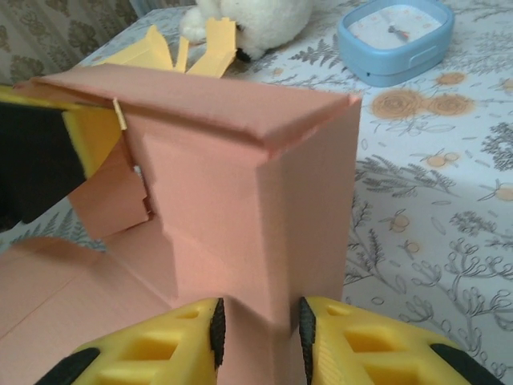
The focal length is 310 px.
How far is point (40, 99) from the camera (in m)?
0.143
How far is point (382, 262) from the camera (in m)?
0.193
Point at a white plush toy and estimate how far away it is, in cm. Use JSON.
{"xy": [268, 23], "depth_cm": 35.8}
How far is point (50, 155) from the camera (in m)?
0.142
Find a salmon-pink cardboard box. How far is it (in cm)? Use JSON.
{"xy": [275, 152], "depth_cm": 6.7}
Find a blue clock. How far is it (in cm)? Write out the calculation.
Position in the image: (393, 40)
Edges: (338, 43), (449, 43)
Size in pixels = 449 - 338 = 111 px
Actual size ≈ 9.9 cm
Depth = focal length * actual size / size in pixels = 310 * 9.9 / 111 = 27.6 cm
